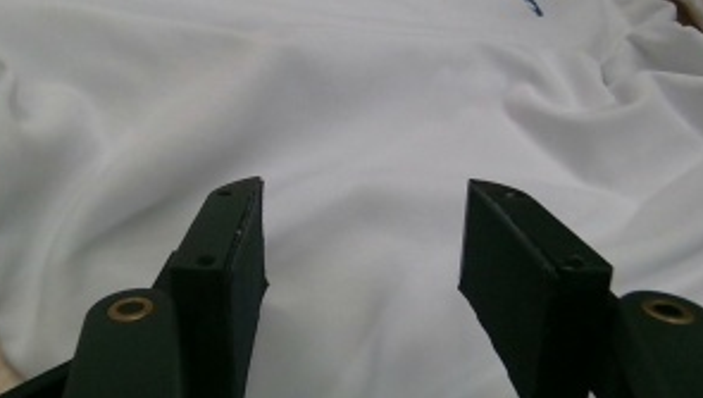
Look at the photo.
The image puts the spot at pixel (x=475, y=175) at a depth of 16.7 cm.
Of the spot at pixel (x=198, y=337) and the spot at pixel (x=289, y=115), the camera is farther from the spot at pixel (x=289, y=115).
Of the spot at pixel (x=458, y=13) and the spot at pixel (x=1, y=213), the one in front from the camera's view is the spot at pixel (x=1, y=213).
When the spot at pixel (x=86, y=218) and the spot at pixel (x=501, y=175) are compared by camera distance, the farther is the spot at pixel (x=501, y=175).
